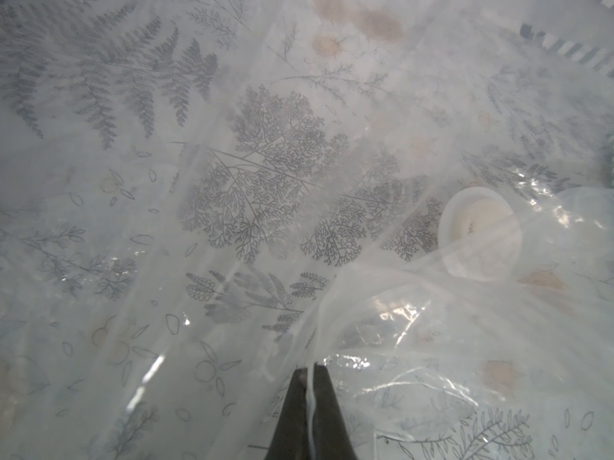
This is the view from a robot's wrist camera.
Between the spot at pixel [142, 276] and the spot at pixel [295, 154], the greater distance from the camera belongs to the spot at pixel [295, 154].
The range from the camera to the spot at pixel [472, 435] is 5.0 inches.
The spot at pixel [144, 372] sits 4.1 inches from the camera.
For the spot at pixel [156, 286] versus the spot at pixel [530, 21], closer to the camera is the spot at pixel [156, 286].
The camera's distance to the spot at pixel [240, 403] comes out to 4.2 inches.
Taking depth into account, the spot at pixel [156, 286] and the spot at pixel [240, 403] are 2.3 inches apart.
